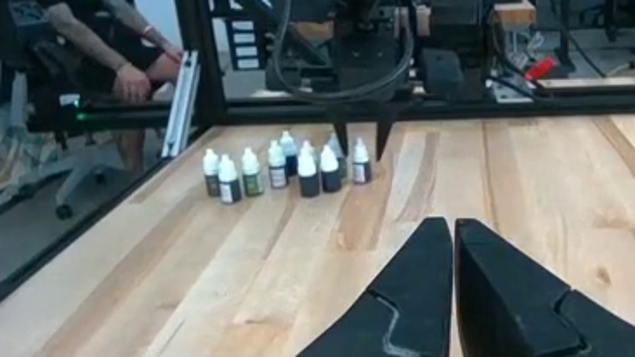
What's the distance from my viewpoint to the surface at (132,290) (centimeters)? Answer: 45.6 centimeters, roughly.
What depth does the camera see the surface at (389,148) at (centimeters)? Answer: Roughly 67.6 centimeters.
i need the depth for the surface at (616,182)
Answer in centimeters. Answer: It's about 51.4 centimeters away.
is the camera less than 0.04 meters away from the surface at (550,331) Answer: Nope
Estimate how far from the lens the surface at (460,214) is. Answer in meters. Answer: It's roughly 0.498 meters from the lens.
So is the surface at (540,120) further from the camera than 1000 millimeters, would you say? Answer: Nope
